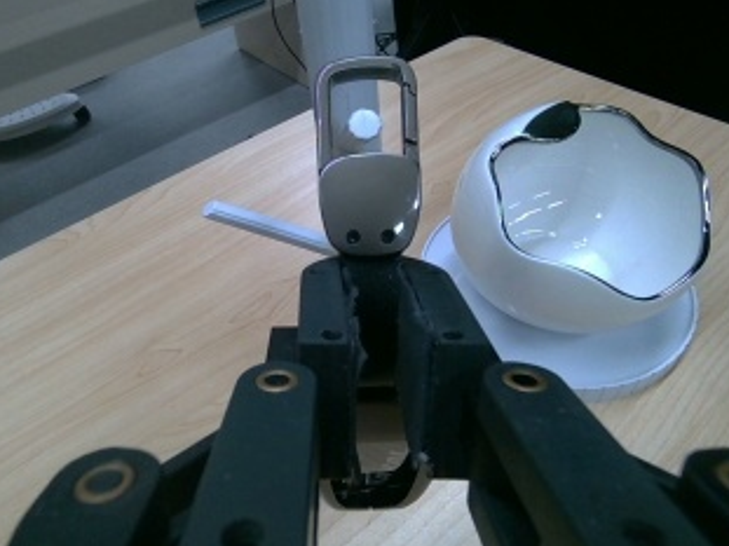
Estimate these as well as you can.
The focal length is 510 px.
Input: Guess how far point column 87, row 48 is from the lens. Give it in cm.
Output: 124.2 centimeters
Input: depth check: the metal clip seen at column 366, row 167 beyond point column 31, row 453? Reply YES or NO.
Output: NO
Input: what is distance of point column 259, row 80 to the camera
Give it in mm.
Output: 1856 millimeters
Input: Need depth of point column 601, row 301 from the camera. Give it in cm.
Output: 25.6 centimeters
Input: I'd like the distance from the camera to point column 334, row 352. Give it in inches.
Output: 3.2 inches
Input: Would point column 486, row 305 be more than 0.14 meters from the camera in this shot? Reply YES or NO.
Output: YES
